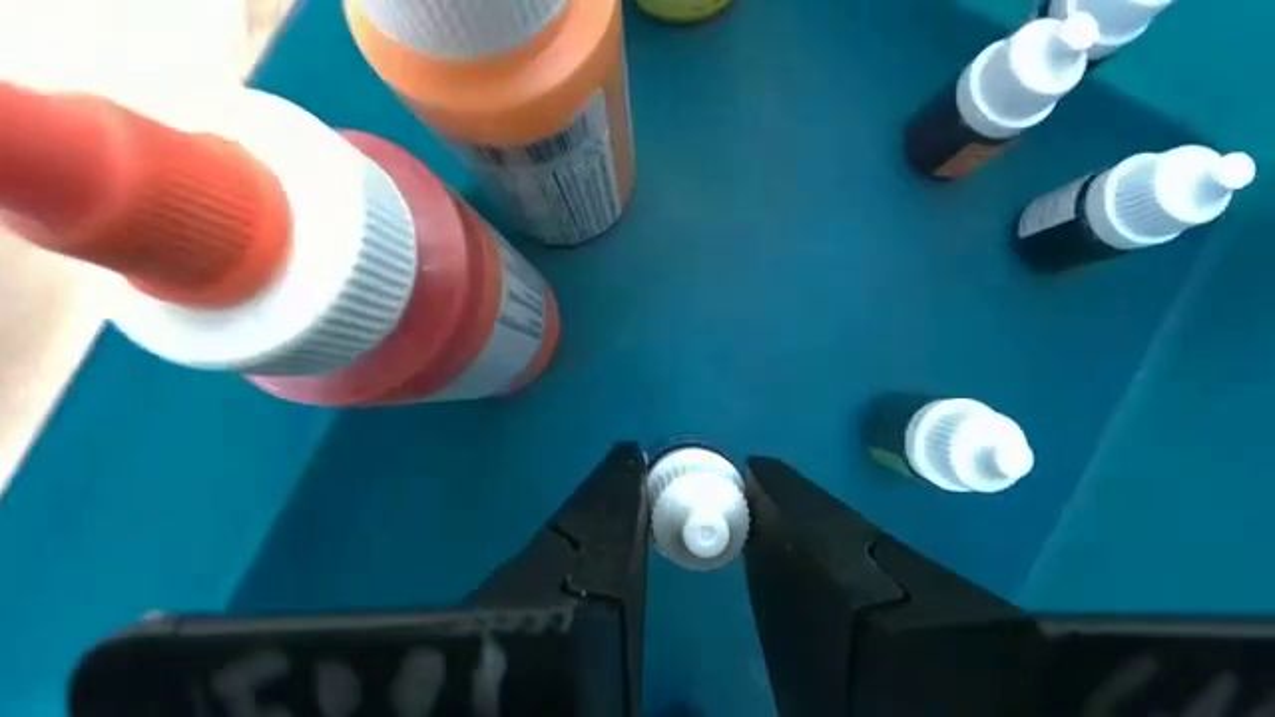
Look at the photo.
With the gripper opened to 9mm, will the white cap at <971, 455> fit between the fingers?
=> no
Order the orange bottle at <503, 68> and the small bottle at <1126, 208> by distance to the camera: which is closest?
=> orange bottle
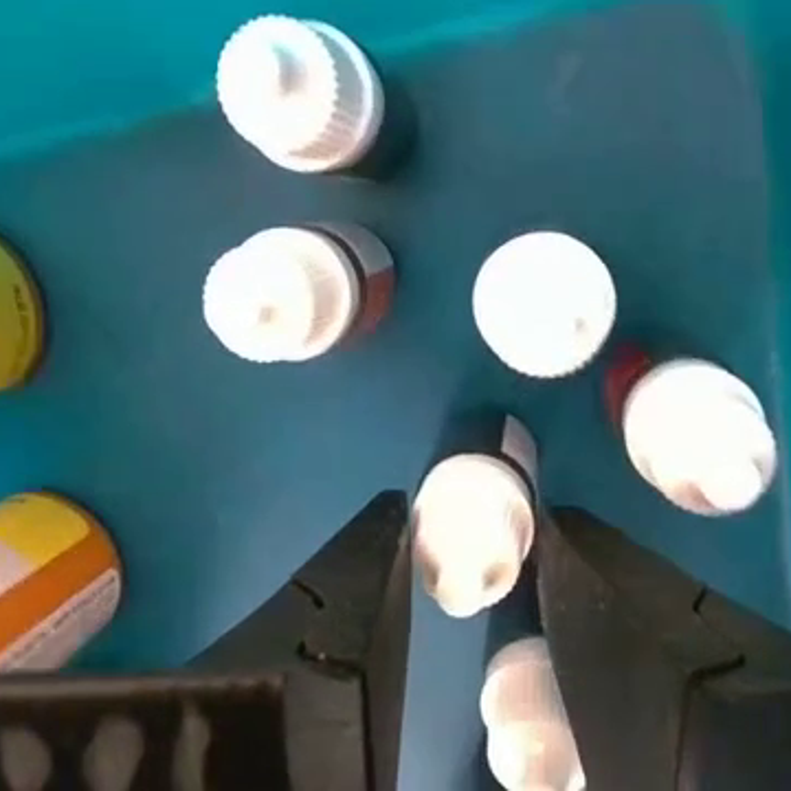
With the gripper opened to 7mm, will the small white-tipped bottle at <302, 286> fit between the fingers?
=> no
